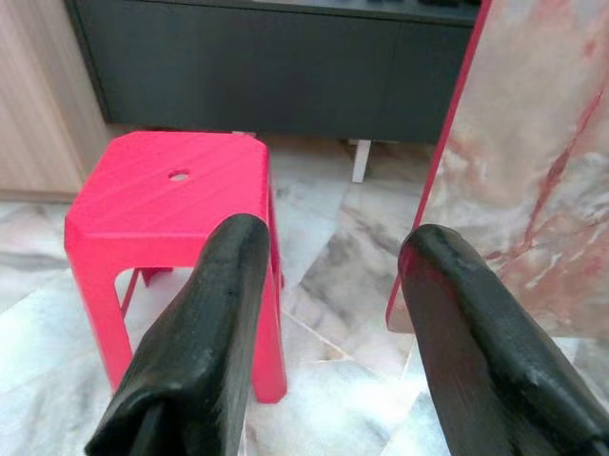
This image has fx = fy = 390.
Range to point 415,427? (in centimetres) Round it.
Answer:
77 centimetres.
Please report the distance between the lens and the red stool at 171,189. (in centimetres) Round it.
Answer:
60 centimetres.
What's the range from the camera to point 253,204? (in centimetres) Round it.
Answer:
57 centimetres.
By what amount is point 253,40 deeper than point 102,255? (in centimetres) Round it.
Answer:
41 centimetres.
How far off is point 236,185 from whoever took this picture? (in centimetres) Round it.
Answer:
62 centimetres.
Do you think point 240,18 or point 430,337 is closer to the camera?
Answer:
Point 430,337.
